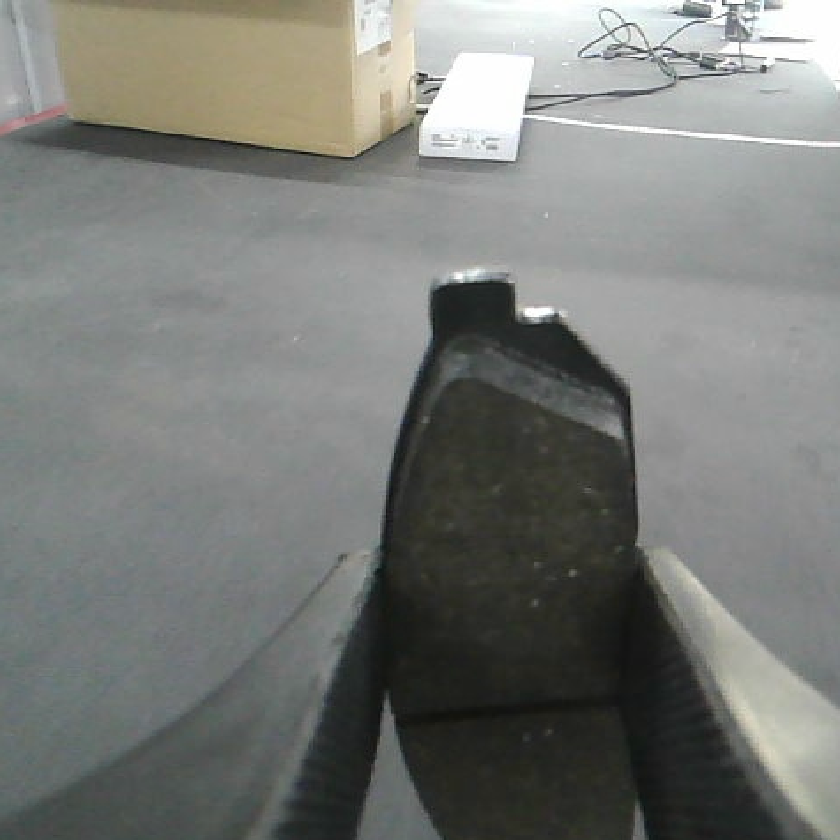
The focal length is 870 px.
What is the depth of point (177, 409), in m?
0.639
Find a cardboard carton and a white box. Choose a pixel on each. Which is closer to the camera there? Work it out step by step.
Cardboard carton: at (232, 73), depth ≈ 120.1 cm
White box: at (474, 106), depth ≈ 132.4 cm
Comparison: 120.1 < 132.4
Closer: cardboard carton
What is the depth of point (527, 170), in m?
1.216
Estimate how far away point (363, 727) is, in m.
0.106
